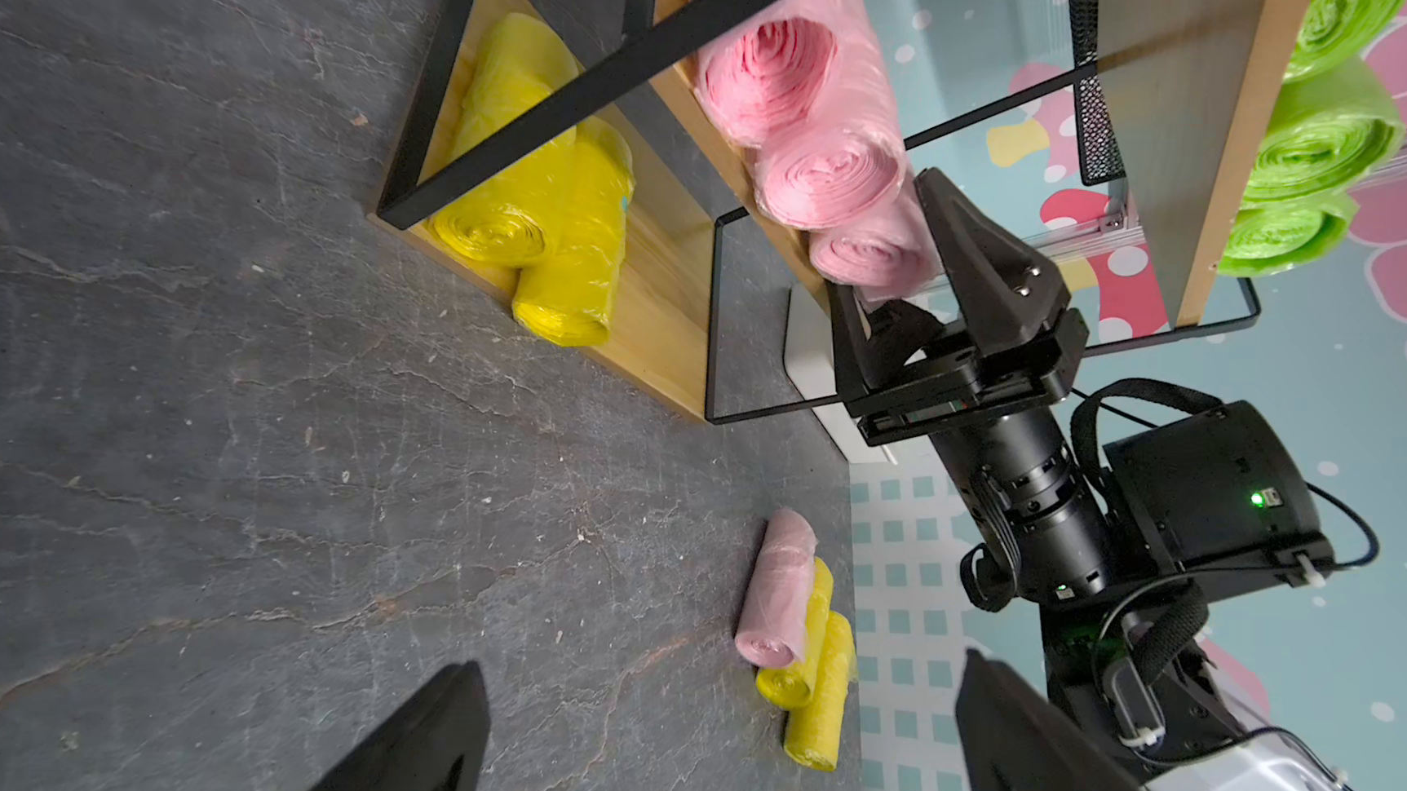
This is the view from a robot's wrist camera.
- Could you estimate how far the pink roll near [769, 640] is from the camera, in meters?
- About 0.449 m
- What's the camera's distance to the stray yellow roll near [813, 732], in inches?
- About 19.4 in
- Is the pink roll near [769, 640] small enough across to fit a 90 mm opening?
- Yes
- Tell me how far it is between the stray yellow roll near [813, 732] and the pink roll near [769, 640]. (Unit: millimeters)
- About 115 mm
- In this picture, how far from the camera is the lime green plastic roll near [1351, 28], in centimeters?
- About 18.7 cm
